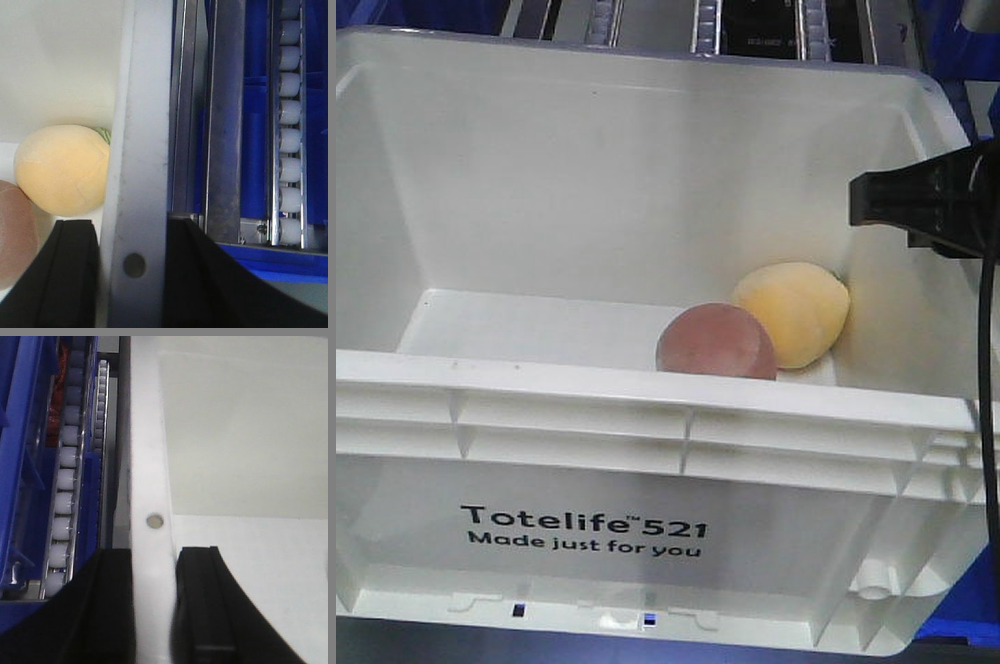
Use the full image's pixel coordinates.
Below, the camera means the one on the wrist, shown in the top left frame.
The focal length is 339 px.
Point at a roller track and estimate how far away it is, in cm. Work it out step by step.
Position in the image: (287, 123)
Endpoints: (269, 124), (305, 124)
Size in the image = 305 - 269 = 36 px
True size ~ 4.5 cm
Depth = focal length * true size / size in the image = 339 * 4.5 / 36 = 42.4 cm
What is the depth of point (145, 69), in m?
0.103
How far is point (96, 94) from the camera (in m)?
0.253
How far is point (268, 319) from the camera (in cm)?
6.3
